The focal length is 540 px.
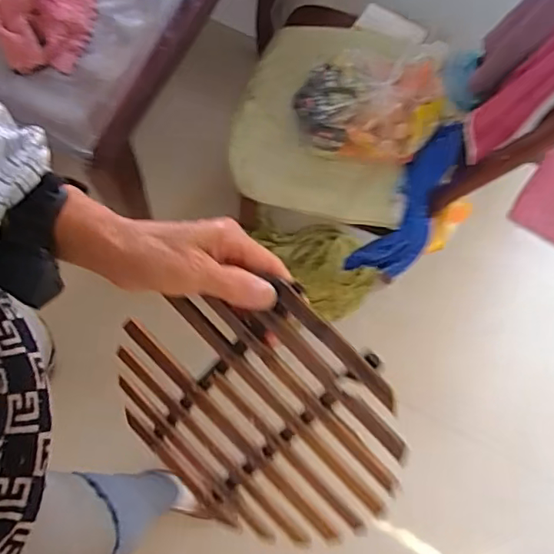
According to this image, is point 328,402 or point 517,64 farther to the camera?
point 517,64

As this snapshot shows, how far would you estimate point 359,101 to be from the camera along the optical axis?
40.94 inches

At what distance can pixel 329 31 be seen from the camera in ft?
3.937

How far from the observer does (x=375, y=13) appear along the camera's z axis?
1.235m

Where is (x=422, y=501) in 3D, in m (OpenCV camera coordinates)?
(0.370, 0.574, 1.420)

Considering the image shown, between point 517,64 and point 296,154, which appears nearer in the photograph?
point 517,64

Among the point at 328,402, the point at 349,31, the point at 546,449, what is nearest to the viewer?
the point at 328,402

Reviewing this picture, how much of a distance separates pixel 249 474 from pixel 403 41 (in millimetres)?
1046

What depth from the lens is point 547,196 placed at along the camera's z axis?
5.409 ft

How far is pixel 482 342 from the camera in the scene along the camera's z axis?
1.572 m

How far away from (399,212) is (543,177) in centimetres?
81.2

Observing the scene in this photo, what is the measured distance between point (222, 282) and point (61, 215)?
123 mm

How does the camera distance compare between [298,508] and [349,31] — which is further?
[349,31]

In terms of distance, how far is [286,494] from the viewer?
1.511 ft

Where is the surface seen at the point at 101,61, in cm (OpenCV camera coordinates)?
(-25.6, -31.5, 75.6)

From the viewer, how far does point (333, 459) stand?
426mm

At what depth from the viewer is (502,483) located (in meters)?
1.421

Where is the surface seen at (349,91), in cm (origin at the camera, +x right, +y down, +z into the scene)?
(13.8, -36.0, 104.1)

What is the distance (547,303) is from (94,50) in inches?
54.67

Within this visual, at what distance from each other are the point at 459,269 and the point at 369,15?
2.570 ft

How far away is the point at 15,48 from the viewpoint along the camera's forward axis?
0.724m

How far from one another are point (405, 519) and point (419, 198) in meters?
0.851

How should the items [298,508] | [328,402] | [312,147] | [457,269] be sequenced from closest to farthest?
[328,402] < [298,508] < [312,147] < [457,269]
